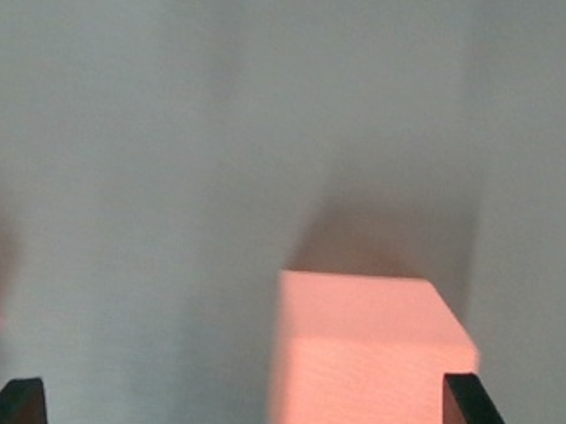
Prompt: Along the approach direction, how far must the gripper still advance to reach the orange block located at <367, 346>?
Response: The orange block located at <367, 346> is 45 millimeters ahead.

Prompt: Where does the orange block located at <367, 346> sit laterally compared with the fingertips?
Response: That's 36 millimeters to the right.

